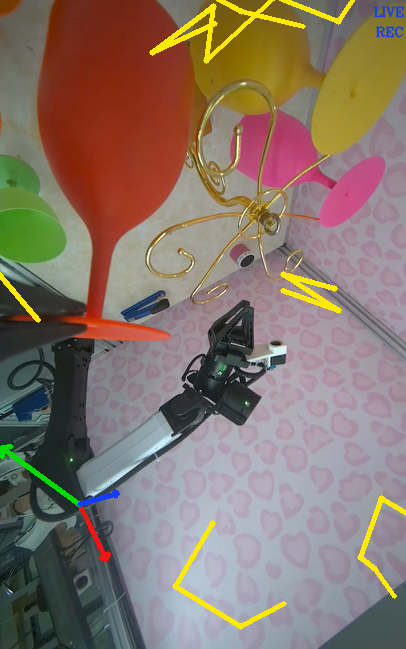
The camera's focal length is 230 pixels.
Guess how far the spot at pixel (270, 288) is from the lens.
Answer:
92.2 centimeters.
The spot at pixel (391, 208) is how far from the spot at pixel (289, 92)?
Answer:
48.9 centimeters.
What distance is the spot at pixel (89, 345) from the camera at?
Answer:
56.9 centimeters.
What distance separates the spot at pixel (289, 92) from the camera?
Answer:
20.7 centimeters.
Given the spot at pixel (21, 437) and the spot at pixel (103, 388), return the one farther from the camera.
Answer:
The spot at pixel (21, 437).
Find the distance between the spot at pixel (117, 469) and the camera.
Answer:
40.1 centimeters.
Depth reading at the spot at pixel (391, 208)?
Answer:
54.5 centimeters.
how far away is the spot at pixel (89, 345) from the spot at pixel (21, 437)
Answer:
95.6 centimeters.
